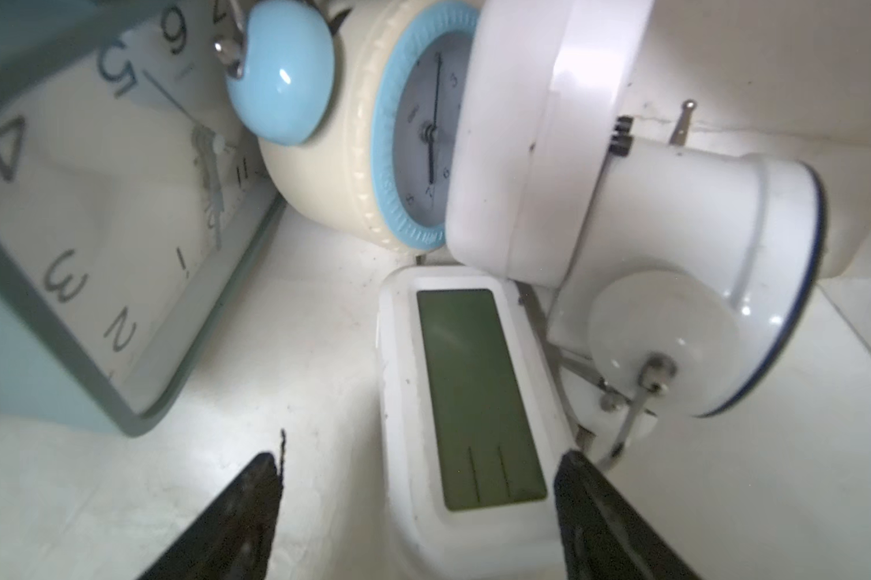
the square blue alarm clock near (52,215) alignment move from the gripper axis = 7.1 cm left and 6.1 cm up
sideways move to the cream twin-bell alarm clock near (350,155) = 2.0 cm left
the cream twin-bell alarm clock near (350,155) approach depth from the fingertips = 4.8 cm
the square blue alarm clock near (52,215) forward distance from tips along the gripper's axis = 0.7 cm
